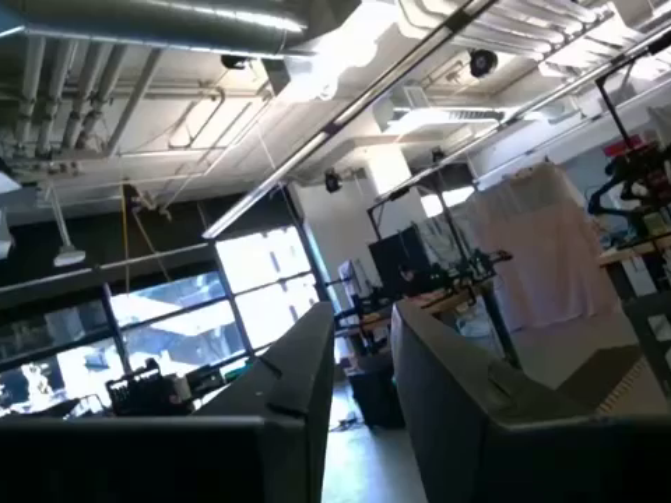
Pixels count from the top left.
> Looking at this photo, would you say point column 548, row 356 is nearer to the camera than point column 636, row 306? Write 1 for yes and 0 for no.
0
> Which one is closer to the lens, point column 471, row 285 or point column 530, row 422, in this image?
Point column 530, row 422.
> Determine whether point column 69, row 122 is positioned farther from the camera than point column 337, row 238. Write 1 for yes and 0 for no.
0
> how far away is point column 18, row 136 from the camera in this shot
(Unit: centimetres)
About 317 centimeters.
